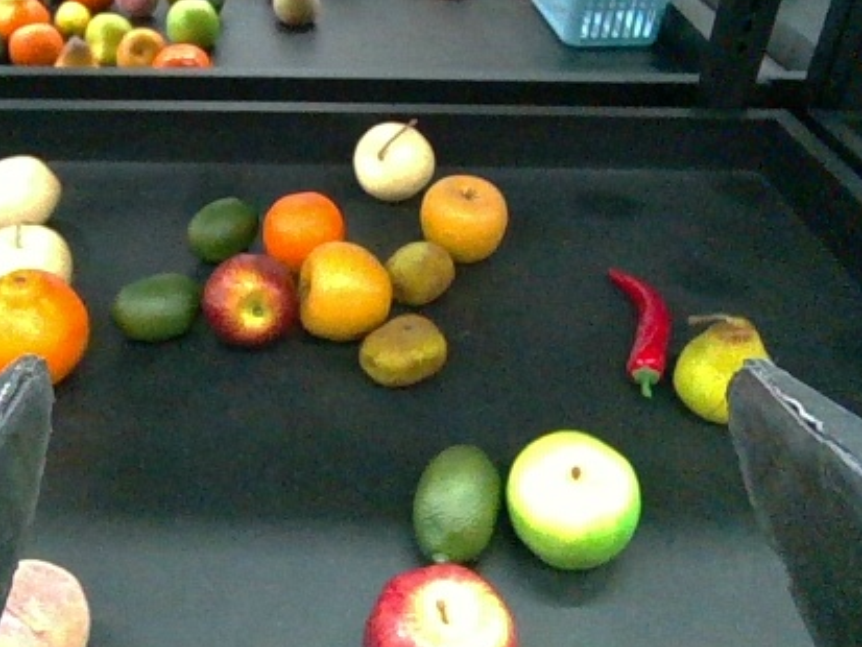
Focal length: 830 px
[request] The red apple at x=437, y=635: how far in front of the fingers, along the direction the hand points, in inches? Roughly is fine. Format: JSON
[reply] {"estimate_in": 7}
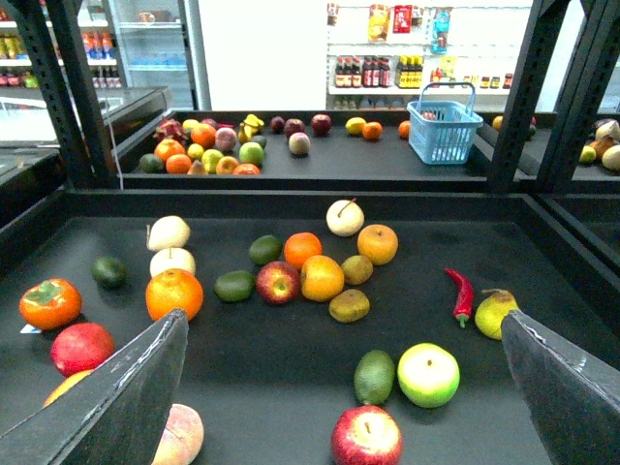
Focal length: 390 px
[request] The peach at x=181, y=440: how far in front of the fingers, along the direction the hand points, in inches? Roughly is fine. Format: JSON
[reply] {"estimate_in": 7}
